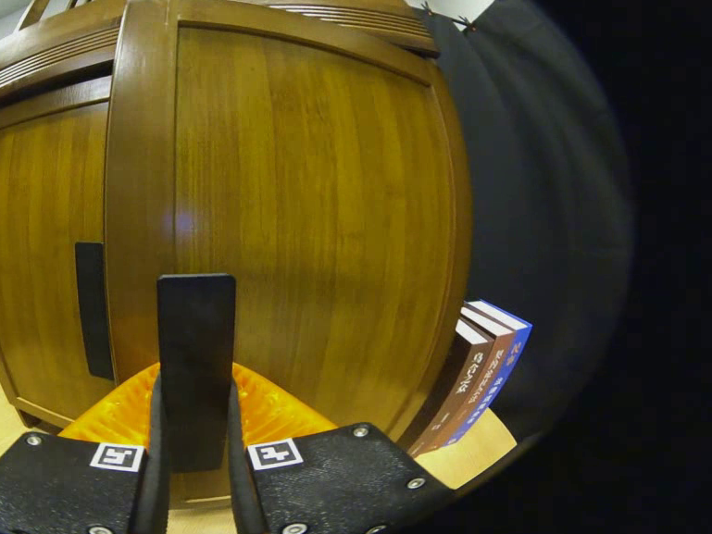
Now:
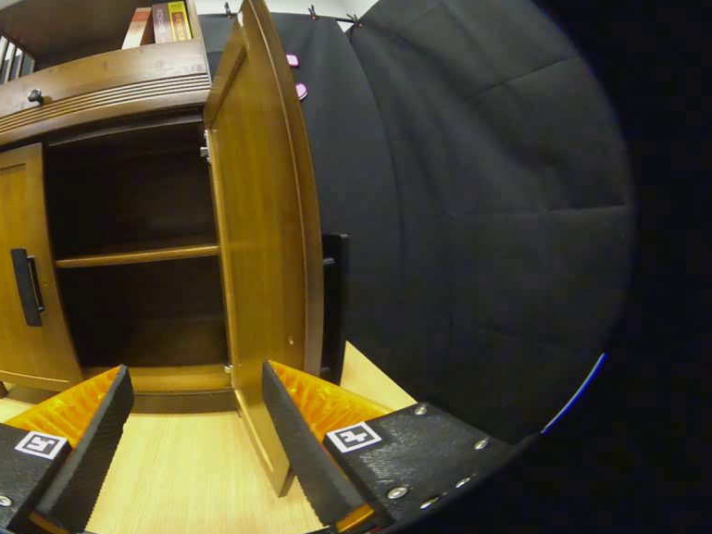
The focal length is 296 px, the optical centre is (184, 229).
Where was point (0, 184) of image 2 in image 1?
[69, 133]
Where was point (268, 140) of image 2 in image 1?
moved
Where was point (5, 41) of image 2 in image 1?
out of view
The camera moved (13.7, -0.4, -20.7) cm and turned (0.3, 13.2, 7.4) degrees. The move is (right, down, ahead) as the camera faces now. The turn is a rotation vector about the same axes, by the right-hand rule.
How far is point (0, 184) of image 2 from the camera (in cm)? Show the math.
In image 1: (69, 133)
Lens distortion: too large to triangulate
Depth ≈ 45.7 cm
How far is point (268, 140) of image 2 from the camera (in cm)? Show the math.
In image 1: it moved, so can't triangulate
Depth ≈ 17.0 cm
